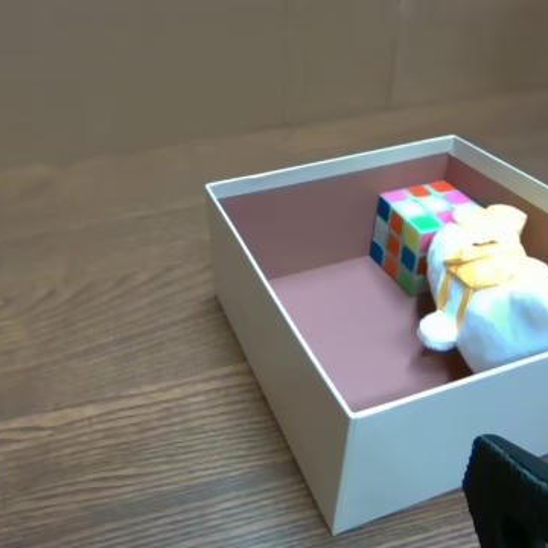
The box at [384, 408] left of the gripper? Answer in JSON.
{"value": false}
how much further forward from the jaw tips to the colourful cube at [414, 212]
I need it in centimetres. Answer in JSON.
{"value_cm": 25.2}
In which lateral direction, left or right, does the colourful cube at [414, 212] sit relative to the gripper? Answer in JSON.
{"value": "right"}
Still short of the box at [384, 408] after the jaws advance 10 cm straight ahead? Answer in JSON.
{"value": false}
